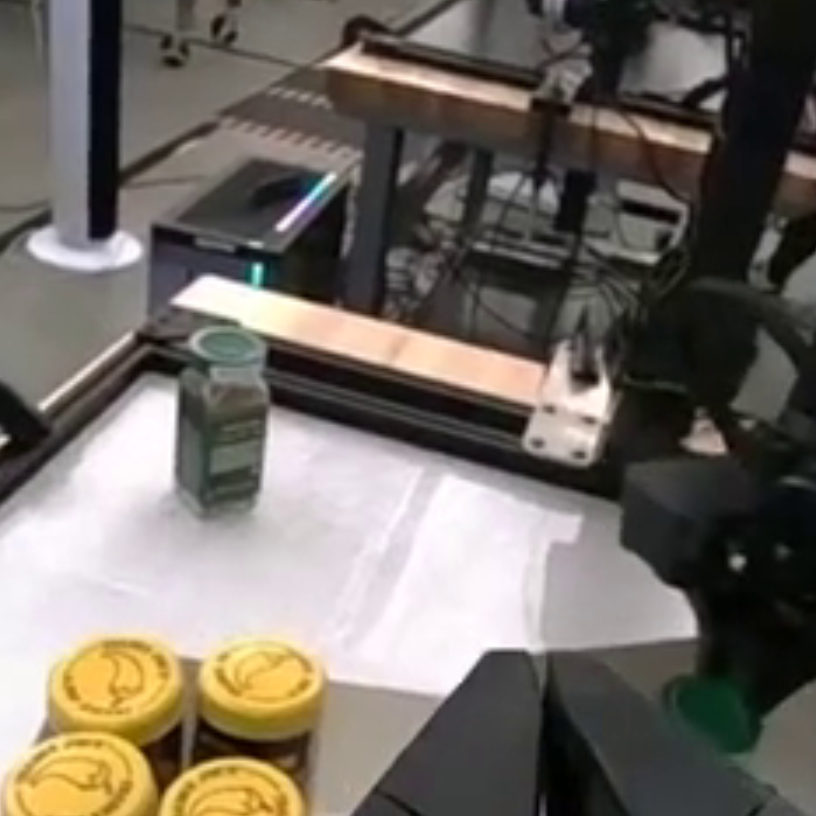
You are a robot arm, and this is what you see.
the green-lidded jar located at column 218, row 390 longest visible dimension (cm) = 11
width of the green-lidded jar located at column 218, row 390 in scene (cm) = 5
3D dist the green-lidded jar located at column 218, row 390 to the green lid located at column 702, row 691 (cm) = 33
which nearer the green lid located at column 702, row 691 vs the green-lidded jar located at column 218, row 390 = green lid
